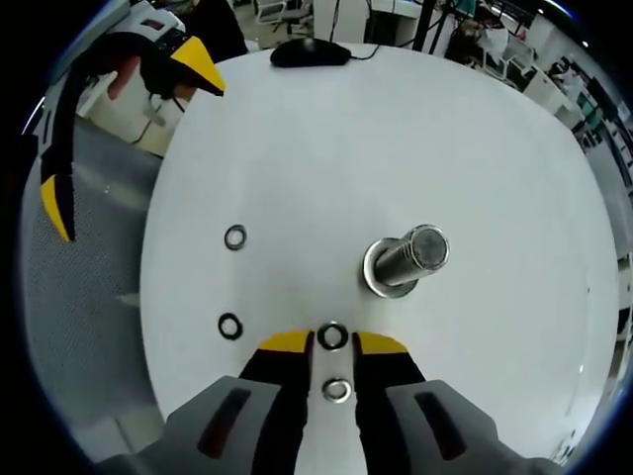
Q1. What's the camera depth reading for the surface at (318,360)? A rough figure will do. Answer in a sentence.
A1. In camera coordinates, the surface at (318,360) has a depth of 12 cm.

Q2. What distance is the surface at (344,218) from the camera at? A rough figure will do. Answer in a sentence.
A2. The distance between the lens and the surface at (344,218) is 14 cm.

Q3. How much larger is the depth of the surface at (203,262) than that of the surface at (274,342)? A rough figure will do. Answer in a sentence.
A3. From the camera, the surface at (203,262) is more distant than the surface at (274,342) by 5 cm.

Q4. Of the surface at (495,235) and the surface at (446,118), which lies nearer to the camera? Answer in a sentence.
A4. Out of the surface at (495,235) and the surface at (446,118), closest to the camera is the surface at (495,235).

